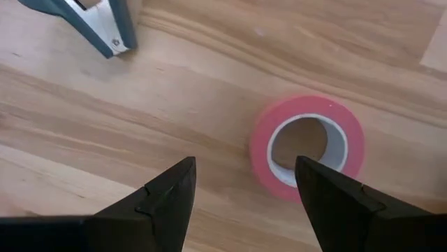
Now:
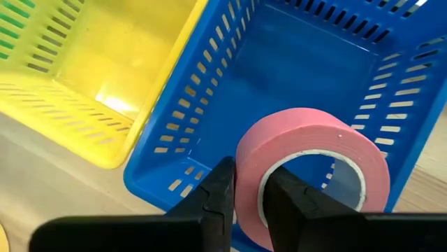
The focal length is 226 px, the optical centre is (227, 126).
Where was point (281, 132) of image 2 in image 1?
moved
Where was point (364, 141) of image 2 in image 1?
moved
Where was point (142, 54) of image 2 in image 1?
out of view
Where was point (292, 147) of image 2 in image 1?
moved
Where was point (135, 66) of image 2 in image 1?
out of view
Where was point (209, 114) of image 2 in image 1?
out of view
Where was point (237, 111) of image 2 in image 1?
out of view
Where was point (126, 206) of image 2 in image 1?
out of view
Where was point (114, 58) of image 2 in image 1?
out of view
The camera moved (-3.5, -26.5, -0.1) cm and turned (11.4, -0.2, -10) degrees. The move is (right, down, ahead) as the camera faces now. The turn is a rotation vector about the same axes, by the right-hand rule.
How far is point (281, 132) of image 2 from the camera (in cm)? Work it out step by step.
Match in image 1: it moved, so can't triangulate
Depth by eye ≈ 7.7 cm
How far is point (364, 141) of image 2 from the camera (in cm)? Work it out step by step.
Match in image 1: it moved, so can't triangulate
Depth by eye ≈ 7.8 cm
